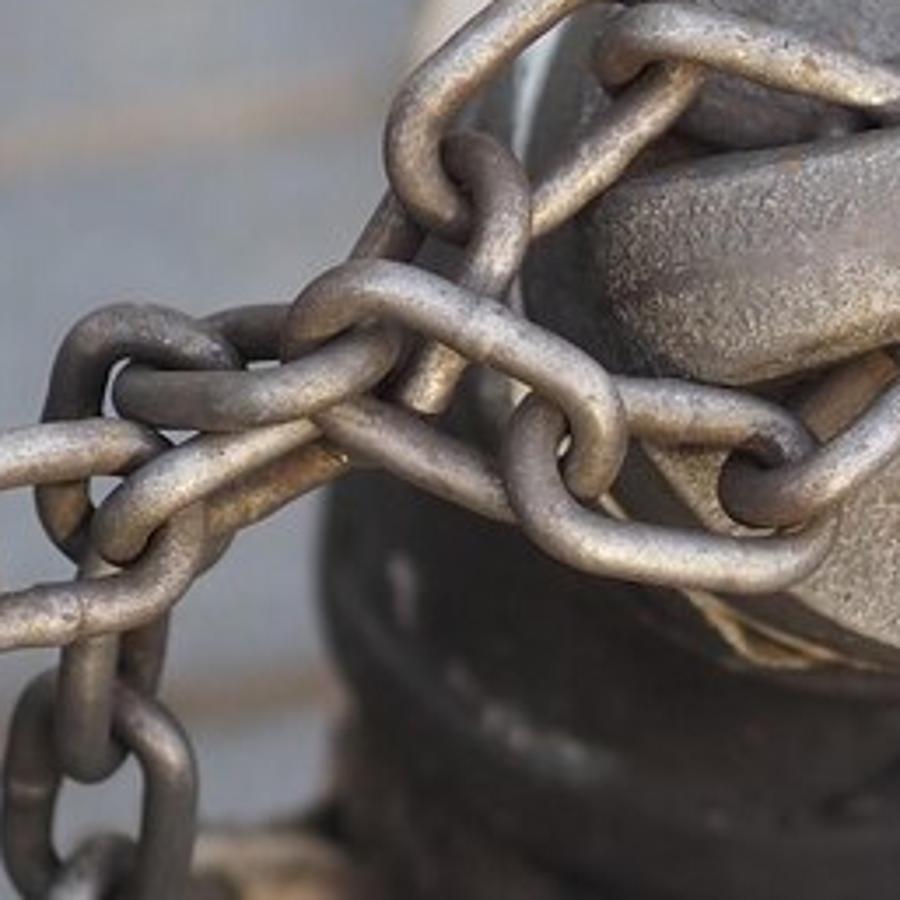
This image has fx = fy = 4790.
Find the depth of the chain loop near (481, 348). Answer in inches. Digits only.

18.5

